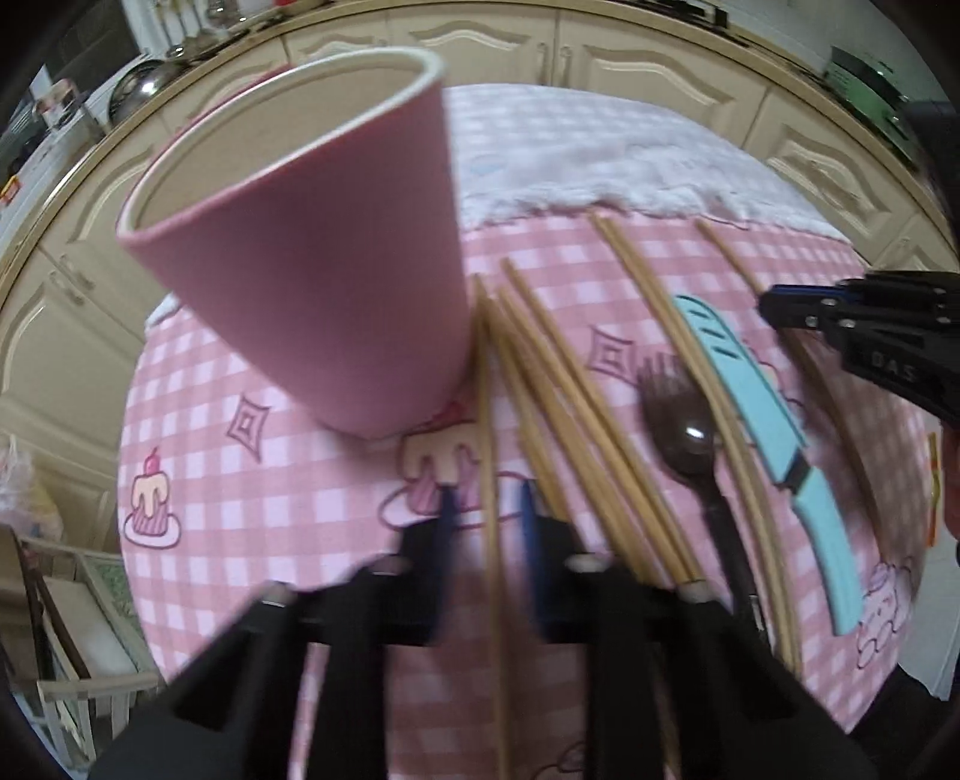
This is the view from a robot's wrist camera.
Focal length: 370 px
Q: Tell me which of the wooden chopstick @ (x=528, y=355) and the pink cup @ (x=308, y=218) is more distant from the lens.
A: The wooden chopstick, I'd say.
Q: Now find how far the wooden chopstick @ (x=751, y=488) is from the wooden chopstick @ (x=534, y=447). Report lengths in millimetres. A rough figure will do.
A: Roughly 95 millimetres in a straight line.
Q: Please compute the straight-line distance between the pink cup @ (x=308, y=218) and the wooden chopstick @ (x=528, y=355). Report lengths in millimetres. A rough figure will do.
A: ~108 millimetres
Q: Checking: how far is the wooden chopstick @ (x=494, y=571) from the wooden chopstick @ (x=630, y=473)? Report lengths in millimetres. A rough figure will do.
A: Just about 60 millimetres.
